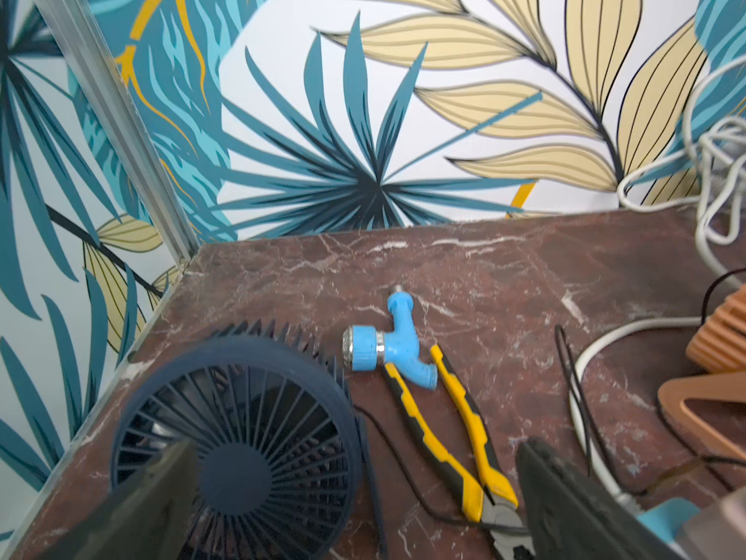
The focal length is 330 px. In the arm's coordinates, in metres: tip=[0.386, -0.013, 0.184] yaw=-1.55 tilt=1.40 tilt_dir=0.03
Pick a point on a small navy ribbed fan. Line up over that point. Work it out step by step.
Small navy ribbed fan: pixel (240, 454)
Going straight down, the gripper lands: below the image
Gap right in the image: about -0.064 m
Gap up in the image: about 0.036 m
Image right, in the arm's axes = (cos(yaw), sin(yaw)) = (cos(-1.55), sin(-1.55)) = (0.021, -1.000)
Image up, in the arm's axes = (-sin(yaw), cos(yaw)) = (1.000, 0.021)
Move = gap right * image right + gap up * image up = -0.064 * (0.021, -1.000) + 0.036 * (1.000, 0.021) = (0.035, 0.065) m
Target = tip + move = (0.386, -0.013) + (0.035, 0.065) = (0.421, 0.052) m
Length of the move = sqrt(0.035^2 + 0.065^2) = 0.074 m
Lined up before moving (within 0.02 m)? 0.074 >= 0.02, so no
